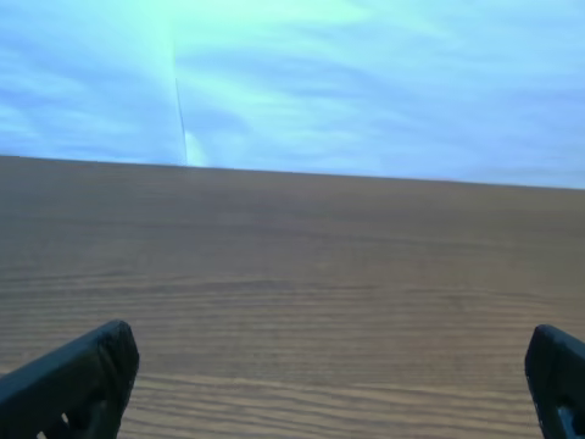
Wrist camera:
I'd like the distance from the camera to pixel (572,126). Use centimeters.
57.3 cm
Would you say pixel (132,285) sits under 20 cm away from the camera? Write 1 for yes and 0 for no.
0
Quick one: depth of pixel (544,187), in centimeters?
62.8 cm
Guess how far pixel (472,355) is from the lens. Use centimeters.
34.7 cm
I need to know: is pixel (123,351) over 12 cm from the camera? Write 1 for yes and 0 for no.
0
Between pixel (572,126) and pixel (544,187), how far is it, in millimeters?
105 mm
